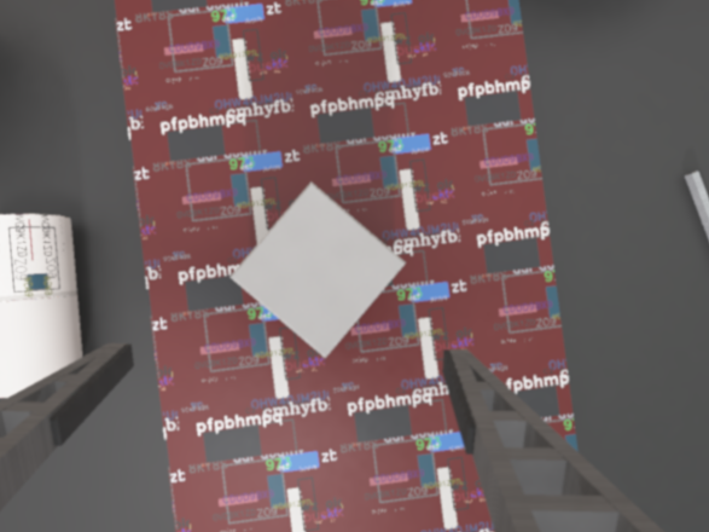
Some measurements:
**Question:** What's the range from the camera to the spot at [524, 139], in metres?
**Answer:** It's roughly 0.204 metres from the lens.

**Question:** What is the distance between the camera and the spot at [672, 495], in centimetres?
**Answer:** Depth: 21.2 centimetres.

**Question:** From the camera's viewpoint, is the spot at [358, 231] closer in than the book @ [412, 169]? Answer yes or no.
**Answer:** Yes

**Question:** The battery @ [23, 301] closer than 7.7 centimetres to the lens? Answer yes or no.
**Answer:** No

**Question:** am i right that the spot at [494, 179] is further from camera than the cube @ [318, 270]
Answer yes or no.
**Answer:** Yes

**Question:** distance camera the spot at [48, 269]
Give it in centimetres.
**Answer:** Approximately 18.5 centimetres.

